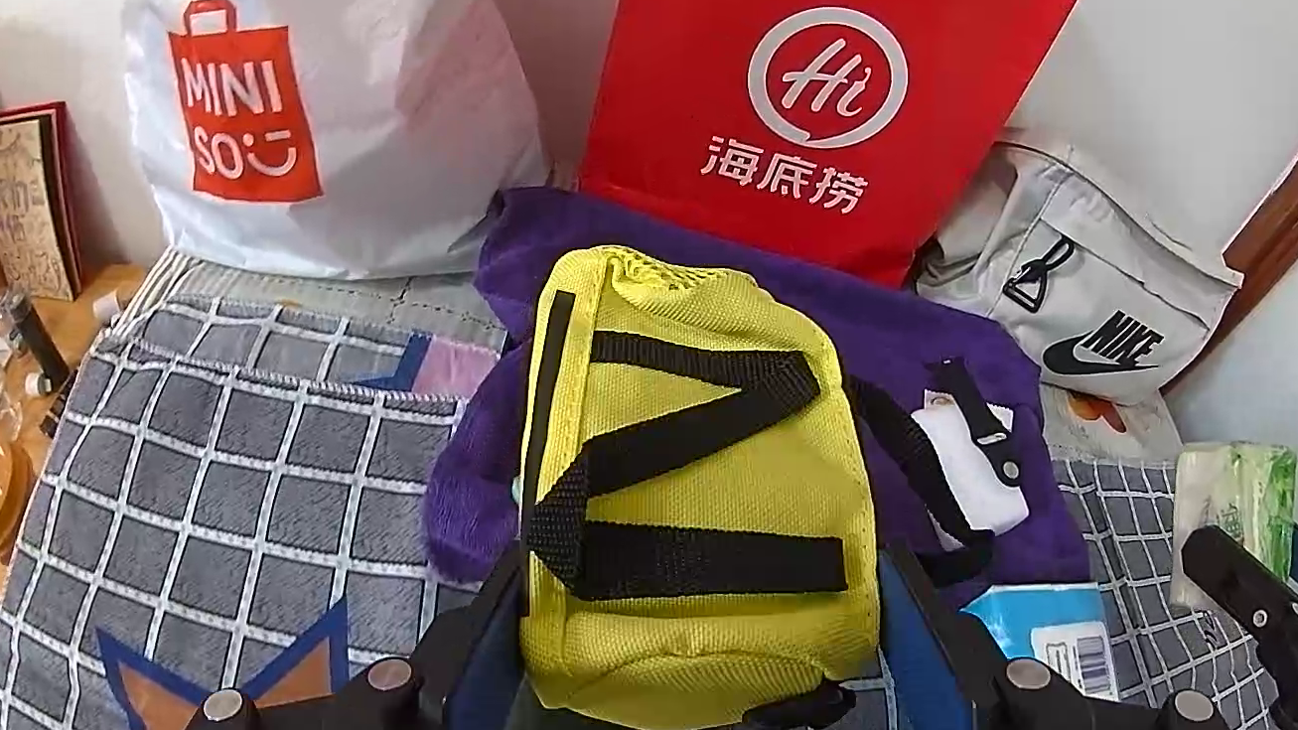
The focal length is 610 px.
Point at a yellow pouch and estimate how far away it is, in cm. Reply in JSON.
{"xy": [697, 529], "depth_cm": 9.9}
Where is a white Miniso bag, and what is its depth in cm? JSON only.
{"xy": [328, 94], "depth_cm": 18.3}
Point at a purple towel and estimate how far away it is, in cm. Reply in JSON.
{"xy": [885, 337], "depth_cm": 39.8}
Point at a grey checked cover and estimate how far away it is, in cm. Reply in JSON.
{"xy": [222, 494], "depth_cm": 21.2}
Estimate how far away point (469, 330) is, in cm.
31.0
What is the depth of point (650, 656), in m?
0.089
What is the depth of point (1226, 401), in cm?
54.9
